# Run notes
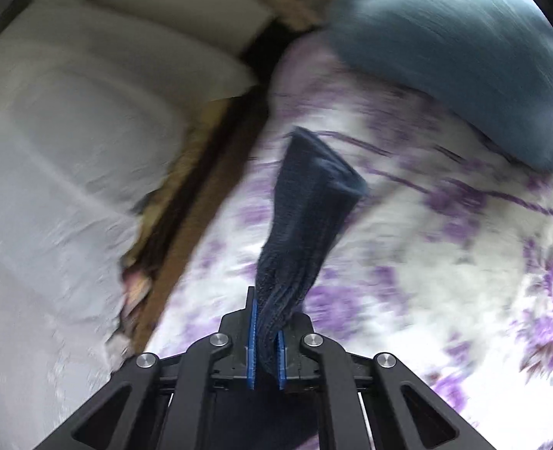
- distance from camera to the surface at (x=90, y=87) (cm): 33.5
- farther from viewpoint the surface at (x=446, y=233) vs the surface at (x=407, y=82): surface at (x=407, y=82)
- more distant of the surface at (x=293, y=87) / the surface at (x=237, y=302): surface at (x=293, y=87)
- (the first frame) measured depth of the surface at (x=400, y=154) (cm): 13.7
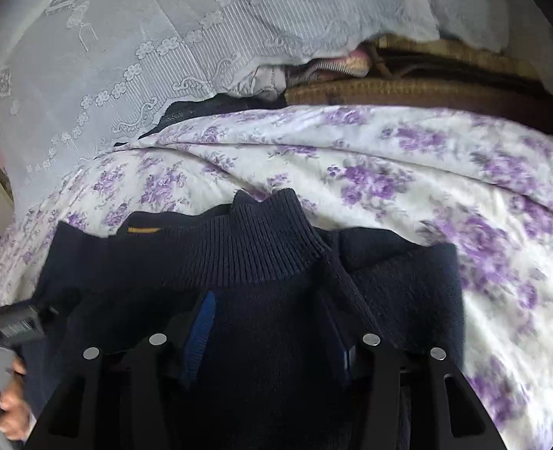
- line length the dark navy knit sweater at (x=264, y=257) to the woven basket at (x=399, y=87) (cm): 38.9
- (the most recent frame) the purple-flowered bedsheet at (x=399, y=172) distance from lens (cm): 15.6
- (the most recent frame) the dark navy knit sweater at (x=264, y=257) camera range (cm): 13.6
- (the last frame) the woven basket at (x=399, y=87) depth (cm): 32.2
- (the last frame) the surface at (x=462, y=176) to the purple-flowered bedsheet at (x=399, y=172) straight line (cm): 5.4
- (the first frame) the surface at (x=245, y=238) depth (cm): 19.4
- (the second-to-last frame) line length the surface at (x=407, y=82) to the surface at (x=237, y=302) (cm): 21.5
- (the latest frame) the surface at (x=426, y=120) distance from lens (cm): 17.4
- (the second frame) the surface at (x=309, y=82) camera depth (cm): 37.8
